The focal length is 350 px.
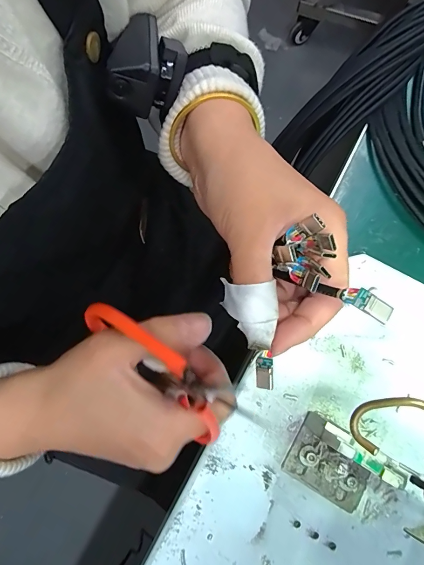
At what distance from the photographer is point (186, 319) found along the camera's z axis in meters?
0.17

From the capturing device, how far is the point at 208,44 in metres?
0.22

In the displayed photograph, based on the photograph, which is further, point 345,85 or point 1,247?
point 345,85

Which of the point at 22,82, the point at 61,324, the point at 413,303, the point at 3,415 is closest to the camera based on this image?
the point at 22,82

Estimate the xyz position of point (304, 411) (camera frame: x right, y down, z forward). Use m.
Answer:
(0.060, 0.083, 0.230)

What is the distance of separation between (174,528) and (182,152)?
0.23 m

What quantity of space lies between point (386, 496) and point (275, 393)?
89 mm

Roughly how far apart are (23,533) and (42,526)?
4.4 cm

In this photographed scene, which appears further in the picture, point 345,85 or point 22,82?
point 345,85

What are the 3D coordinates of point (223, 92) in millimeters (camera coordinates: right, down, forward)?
(7, -106, 195)

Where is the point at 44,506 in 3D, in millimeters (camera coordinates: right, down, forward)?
(-459, 616, 998)

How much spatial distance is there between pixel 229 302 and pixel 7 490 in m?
1.14

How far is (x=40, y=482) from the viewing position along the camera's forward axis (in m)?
1.02

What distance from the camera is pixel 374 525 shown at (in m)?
0.22

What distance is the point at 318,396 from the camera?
9.12 inches

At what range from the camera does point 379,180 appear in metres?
0.28

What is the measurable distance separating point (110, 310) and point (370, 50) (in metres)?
0.30

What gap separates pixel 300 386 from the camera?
0.764ft

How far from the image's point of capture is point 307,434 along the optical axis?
22.5 centimetres

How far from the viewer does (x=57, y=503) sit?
100.7 centimetres

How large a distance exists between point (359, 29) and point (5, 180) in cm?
136.0

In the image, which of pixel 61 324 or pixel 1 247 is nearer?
pixel 1 247

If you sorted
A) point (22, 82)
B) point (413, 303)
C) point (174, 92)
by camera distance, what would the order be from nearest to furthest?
point (22, 82), point (174, 92), point (413, 303)
